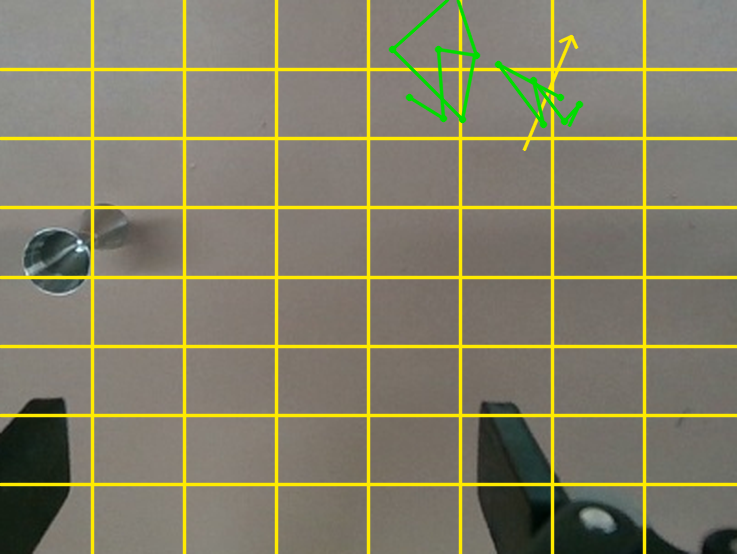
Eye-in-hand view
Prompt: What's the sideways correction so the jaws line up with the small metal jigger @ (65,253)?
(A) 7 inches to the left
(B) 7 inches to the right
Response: A

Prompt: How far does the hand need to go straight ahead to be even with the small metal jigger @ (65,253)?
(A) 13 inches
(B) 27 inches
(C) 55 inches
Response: A

